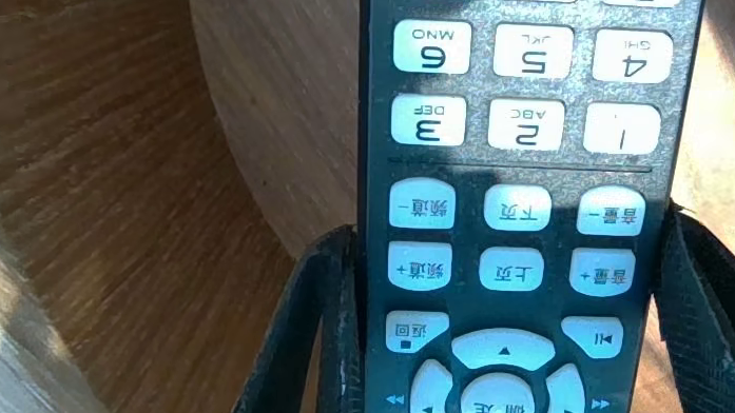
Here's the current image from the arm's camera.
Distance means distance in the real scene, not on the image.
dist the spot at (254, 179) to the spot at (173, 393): 3 inches
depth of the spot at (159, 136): 7 inches
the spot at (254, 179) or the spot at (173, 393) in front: The spot at (173, 393)
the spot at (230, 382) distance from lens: 6 inches
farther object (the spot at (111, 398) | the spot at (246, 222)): The spot at (246, 222)
